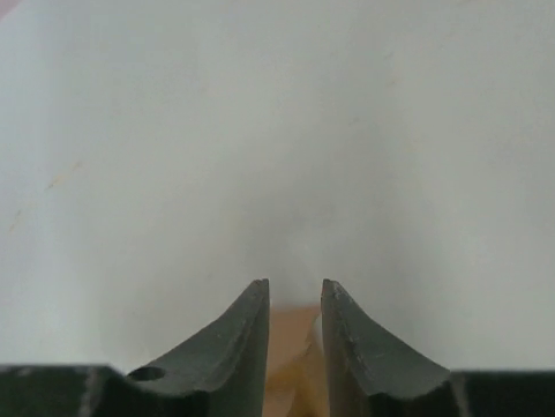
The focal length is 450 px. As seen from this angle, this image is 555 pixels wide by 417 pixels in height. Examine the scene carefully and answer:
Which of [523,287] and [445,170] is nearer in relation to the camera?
[523,287]

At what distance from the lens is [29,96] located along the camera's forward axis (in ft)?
1.987

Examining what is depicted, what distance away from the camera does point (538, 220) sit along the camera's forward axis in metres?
0.295

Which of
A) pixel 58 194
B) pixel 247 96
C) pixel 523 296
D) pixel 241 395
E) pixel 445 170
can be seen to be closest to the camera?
pixel 241 395

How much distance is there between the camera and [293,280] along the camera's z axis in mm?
379

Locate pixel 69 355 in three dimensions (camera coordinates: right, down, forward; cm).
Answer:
(-23.2, 16.3, 50.5)

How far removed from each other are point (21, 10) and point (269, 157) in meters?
0.463

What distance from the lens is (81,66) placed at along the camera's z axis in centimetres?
56.0

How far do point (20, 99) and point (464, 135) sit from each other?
561 millimetres

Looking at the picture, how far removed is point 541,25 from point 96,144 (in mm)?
449

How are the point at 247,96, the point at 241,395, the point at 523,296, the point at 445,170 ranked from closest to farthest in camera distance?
the point at 241,395
the point at 523,296
the point at 445,170
the point at 247,96

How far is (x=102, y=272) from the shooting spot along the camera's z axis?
1.630 ft

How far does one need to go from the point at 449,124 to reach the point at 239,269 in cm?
21.3

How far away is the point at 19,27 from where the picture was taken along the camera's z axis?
63.6 cm

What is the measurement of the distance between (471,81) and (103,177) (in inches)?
15.28

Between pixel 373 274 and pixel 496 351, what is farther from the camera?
pixel 373 274

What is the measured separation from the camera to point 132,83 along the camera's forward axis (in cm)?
51.2

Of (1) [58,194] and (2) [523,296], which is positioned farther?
(1) [58,194]

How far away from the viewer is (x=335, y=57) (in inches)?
15.41

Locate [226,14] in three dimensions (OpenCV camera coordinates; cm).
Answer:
(-5.0, -19.1, 45.8)

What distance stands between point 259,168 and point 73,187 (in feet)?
0.837

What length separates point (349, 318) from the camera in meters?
0.106

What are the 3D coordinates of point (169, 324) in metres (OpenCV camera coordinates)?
(-0.106, 0.112, 0.442)
